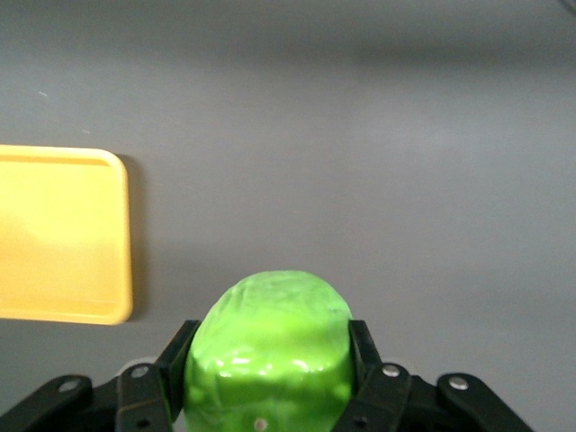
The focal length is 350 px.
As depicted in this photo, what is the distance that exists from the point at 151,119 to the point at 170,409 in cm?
46.8

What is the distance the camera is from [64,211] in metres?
0.533

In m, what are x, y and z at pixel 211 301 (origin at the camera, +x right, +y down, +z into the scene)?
(-0.124, 0.131, 0.543)

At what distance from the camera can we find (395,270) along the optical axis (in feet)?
1.707

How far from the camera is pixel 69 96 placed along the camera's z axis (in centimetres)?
50.6

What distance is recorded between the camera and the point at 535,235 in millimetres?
502

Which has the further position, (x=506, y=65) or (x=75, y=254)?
(x=75, y=254)

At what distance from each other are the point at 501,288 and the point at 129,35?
2.152 feet

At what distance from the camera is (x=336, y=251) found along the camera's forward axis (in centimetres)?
52.1

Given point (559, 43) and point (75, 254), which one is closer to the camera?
point (559, 43)

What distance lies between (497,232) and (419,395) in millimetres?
476

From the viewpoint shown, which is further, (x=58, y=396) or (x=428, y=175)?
(x=428, y=175)

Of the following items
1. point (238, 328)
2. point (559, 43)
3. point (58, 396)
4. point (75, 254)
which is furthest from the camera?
point (75, 254)

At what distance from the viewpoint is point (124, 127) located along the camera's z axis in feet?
1.669

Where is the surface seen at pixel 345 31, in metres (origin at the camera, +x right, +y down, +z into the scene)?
(0.075, -0.254, 0.474)

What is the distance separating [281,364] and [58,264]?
564mm

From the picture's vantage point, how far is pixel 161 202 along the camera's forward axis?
52.3 cm

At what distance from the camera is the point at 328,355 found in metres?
0.122

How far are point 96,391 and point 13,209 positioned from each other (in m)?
0.567

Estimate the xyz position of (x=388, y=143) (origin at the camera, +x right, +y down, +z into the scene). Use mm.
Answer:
(139, -105, 493)

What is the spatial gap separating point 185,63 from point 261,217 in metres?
0.244

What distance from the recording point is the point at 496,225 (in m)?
0.503

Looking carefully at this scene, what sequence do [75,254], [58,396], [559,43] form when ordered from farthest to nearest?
1. [75,254]
2. [559,43]
3. [58,396]
